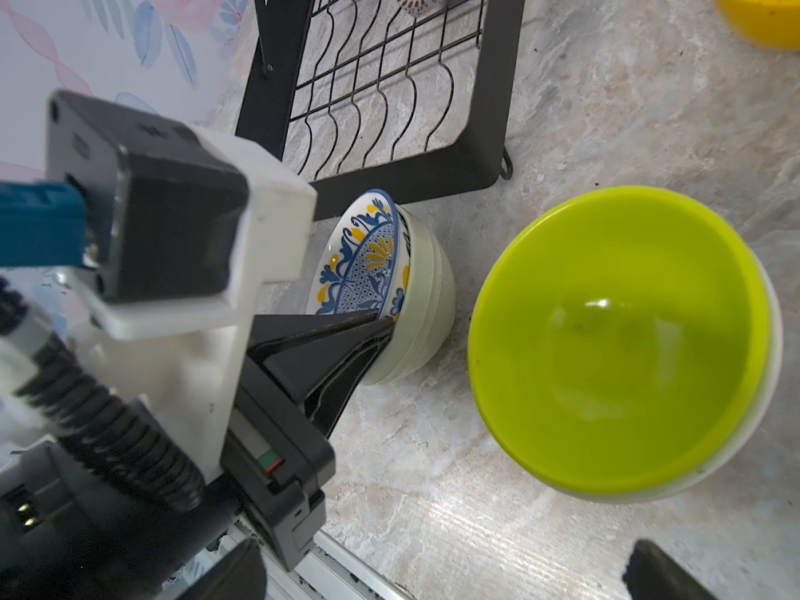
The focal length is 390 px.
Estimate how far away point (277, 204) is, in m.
0.097
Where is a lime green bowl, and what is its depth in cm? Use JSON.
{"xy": [617, 350], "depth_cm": 18.9}
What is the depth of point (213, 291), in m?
0.097
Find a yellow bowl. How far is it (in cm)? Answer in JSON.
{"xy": [781, 23], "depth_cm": 17.3}
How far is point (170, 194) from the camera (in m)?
0.077
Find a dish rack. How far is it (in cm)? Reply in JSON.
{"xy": [377, 97], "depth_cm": 38.9}
